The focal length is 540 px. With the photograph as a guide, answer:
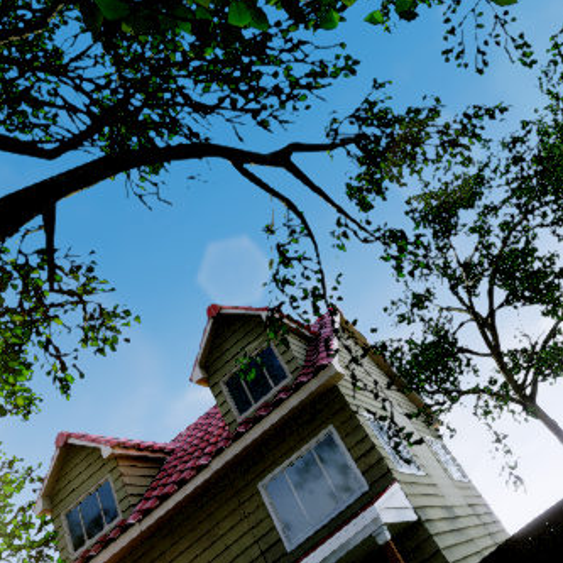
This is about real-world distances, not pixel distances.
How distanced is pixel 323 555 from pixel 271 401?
12.9 ft

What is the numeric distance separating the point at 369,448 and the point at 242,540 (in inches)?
125

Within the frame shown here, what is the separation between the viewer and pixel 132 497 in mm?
13211

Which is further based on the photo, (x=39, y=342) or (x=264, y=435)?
(x=264, y=435)

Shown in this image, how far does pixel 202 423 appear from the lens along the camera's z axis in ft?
53.0

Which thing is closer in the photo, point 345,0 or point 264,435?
point 345,0

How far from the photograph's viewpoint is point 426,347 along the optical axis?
69.7ft

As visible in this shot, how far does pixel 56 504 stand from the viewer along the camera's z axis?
46.1 feet

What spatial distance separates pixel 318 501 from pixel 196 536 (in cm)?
281

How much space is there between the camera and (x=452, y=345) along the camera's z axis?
2279 centimetres

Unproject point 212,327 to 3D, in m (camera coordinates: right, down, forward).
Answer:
(-1.61, 1.03, 13.29)

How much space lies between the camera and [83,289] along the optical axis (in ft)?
31.7

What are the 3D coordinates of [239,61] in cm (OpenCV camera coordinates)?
(-58, -310, 738)

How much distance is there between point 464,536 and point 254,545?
169 inches

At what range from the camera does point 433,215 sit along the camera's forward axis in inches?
714

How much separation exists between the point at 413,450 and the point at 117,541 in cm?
677

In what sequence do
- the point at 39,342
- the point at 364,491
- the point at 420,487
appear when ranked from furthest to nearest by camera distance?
the point at 420,487 → the point at 364,491 → the point at 39,342

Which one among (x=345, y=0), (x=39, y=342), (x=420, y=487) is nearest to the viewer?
(x=345, y=0)

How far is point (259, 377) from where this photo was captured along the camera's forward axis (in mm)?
12497

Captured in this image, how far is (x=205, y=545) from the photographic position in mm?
11785

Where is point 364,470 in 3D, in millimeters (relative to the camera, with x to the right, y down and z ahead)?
(1616, 3550, 10652)

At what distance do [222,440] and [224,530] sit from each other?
1.70 metres
